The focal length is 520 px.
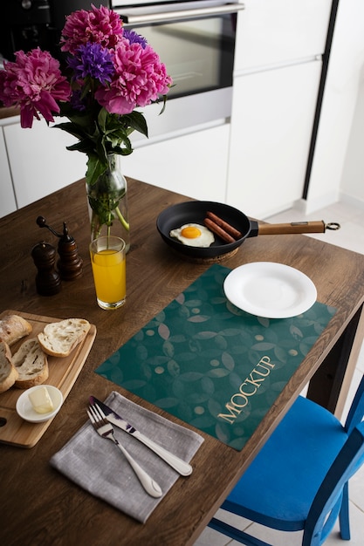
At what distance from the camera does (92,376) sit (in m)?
1.02

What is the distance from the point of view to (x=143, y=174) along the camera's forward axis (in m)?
2.42

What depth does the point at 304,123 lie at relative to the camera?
2980 millimetres

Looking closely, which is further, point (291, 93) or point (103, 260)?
point (291, 93)

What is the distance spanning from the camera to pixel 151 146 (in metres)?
2.38

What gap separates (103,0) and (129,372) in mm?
1529

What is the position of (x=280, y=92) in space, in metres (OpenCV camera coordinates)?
(0.52, -0.95, 2.75)

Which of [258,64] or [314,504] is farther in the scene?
[258,64]

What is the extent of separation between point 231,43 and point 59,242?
1.58 metres

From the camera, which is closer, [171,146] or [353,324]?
[353,324]

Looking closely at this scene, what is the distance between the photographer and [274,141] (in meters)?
2.89

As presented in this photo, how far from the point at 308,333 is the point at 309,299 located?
0.11 m

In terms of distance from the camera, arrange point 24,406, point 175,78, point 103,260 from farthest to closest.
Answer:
point 175,78 → point 103,260 → point 24,406

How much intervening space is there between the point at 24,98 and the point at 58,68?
0.10 m

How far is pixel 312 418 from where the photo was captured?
1354 millimetres

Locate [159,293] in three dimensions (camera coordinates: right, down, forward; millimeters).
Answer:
(-54, 49, 1243)

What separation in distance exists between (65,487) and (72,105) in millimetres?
738

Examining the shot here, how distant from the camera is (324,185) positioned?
332 cm

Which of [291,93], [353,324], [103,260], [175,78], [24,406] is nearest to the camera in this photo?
[24,406]

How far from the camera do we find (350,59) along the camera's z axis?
2.92 meters

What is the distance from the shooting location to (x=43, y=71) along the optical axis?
101cm

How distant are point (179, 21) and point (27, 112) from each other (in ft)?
4.48

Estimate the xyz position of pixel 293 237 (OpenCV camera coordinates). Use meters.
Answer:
(0.31, -0.10, 1.46)
